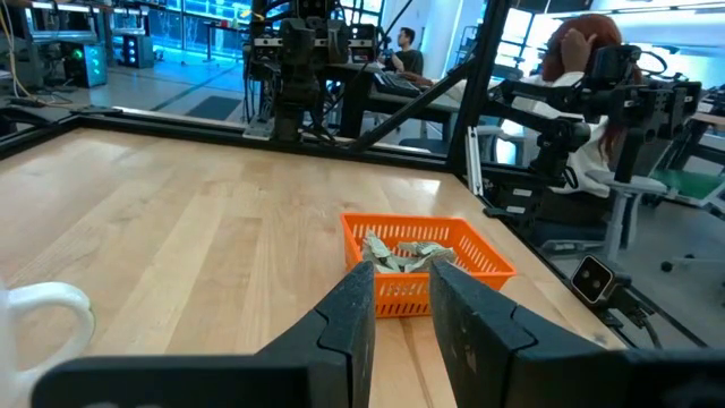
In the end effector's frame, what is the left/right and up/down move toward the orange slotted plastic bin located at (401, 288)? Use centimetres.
2.0 to the right, 11.8 down

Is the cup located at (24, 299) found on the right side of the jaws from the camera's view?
no

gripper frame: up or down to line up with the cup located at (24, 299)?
down

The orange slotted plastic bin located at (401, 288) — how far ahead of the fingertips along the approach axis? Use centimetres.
17.7

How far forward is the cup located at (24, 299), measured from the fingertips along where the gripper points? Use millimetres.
53

